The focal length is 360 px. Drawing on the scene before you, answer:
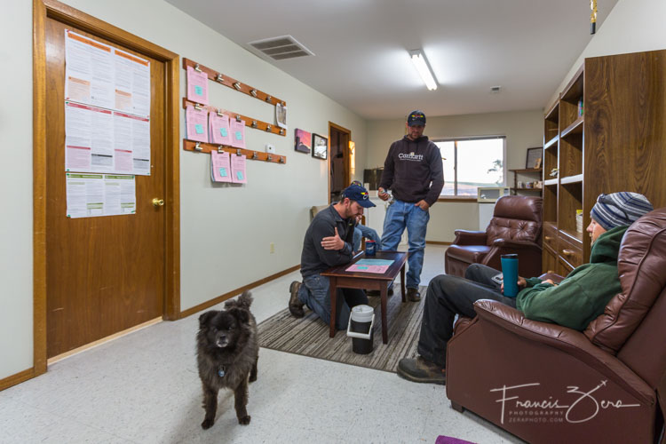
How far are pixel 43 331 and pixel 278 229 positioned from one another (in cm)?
248

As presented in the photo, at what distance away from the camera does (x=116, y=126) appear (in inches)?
93.7

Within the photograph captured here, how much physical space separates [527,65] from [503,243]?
226 cm

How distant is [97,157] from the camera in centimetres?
228

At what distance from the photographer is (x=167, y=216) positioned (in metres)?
2.77

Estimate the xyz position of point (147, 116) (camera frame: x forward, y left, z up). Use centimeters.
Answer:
(260, 134, 76)

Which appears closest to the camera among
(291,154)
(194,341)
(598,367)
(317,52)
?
(598,367)

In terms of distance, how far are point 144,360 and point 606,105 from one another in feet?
9.77

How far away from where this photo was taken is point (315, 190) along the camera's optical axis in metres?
5.11

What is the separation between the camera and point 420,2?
2.74 metres

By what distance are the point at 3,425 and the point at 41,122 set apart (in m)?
1.45

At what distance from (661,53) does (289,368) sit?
2.58 meters

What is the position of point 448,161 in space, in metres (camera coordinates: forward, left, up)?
(6.93, -2.23, 1.17)

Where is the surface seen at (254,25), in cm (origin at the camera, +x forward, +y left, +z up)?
(308, 67, 168)

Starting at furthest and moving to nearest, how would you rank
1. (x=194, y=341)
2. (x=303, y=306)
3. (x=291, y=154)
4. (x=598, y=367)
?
(x=291, y=154)
(x=303, y=306)
(x=194, y=341)
(x=598, y=367)

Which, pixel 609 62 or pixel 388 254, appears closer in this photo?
pixel 609 62

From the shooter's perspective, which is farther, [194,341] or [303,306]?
[303,306]

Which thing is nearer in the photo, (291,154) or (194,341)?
(194,341)

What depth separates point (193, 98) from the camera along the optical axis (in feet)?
9.49

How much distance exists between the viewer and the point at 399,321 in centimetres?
272

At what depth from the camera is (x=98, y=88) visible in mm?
2268

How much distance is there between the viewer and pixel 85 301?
7.38ft

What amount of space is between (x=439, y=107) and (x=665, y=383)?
223 inches
